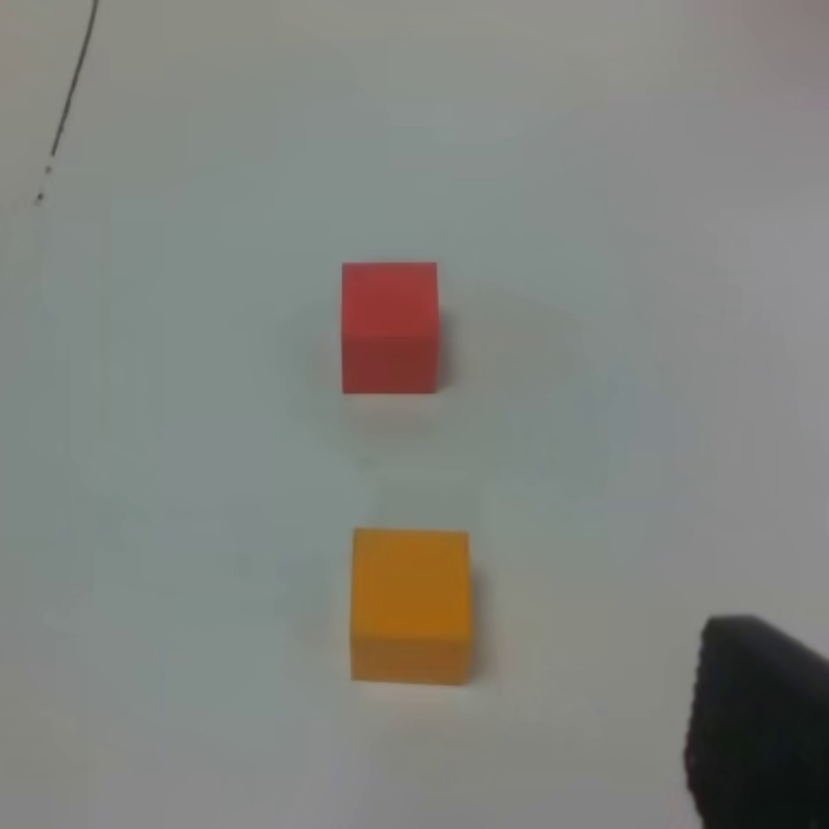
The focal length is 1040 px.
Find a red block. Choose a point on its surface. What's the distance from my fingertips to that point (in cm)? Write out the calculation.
Where the fingertips would meet: at (313, 688), depth ≈ 12.0 cm
Red block: at (389, 297), depth ≈ 42.5 cm
Forward = object depth − fingertip depth = 42.5 − 12.0 = 30.5 cm
Right of the fingertips ≈ 4.3 cm
Down from the fingertips ≈ -8.1 cm
Total distance = √(forward² + right² + down²) = √(30.5² + 4.3² + (-8.1)²) = 31.8 cm
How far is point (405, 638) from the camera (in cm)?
34.2
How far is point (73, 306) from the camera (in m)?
0.491
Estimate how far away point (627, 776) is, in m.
0.342
